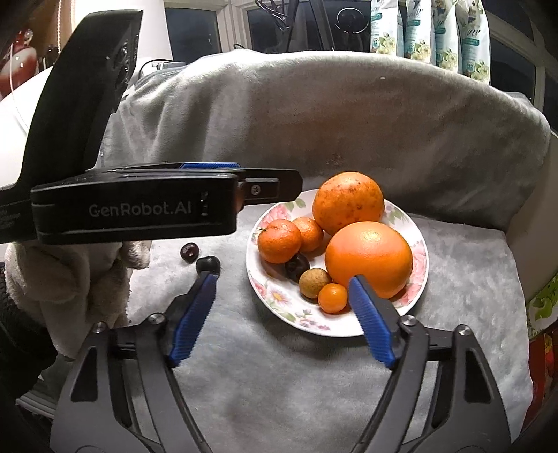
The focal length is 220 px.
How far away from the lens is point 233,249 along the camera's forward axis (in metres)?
0.24

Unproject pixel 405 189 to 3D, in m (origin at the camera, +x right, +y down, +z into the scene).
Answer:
(0.156, -0.038, 0.234)

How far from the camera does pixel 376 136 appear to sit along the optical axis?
0.21 meters

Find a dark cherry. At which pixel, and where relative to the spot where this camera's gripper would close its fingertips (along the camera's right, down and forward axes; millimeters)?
(297, 267), offset (14, 6, 63)

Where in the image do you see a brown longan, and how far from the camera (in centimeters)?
[314,283], 17.3 centimeters

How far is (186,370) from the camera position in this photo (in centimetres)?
13.9

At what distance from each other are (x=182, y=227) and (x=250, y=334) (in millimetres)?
140

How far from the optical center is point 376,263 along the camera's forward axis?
14.1cm

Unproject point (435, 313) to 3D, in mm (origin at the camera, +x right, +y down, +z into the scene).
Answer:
(147, 88, 150)

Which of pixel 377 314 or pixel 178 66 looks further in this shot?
pixel 178 66

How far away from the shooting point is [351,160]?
0.807 feet

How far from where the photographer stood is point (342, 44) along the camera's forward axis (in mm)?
700

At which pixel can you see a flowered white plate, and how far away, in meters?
(352, 328), 0.138 meters

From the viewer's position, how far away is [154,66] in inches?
10.77

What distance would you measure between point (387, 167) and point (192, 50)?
0.97 m

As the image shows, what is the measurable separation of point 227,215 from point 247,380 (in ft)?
0.47

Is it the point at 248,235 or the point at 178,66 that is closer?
the point at 248,235

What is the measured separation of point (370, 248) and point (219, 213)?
0.12m

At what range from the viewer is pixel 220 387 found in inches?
5.09

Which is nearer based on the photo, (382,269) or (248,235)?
(382,269)

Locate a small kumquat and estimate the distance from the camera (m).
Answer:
(333,297), 0.152 m
